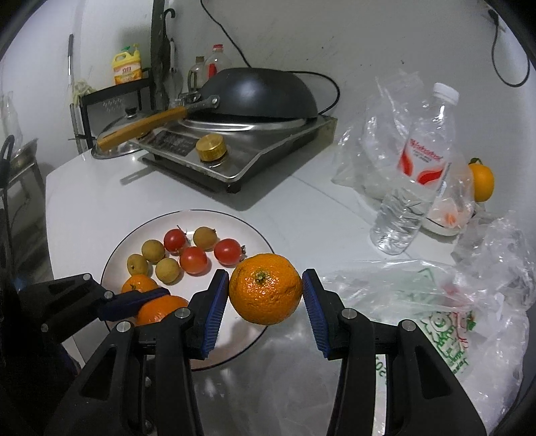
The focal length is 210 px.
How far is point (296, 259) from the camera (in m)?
0.23
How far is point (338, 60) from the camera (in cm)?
41.6
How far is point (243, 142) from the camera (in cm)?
28.7
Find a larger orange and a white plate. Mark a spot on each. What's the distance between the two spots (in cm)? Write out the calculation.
Larger orange: pixel (265, 285), depth ≈ 10.4 cm
White plate: pixel (239, 333), depth ≈ 15.2 cm
Difference in the image plane ≈ 6.4 cm
Depth difference = 15.2 − 10.4 = 4.8 cm
Straight-line distance = √(difference in the image plane² + depth difference²) = √(6.4² + 4.8²) = 8.0 cm
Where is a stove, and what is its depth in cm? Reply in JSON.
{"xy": [257, 143], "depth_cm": 28.5}
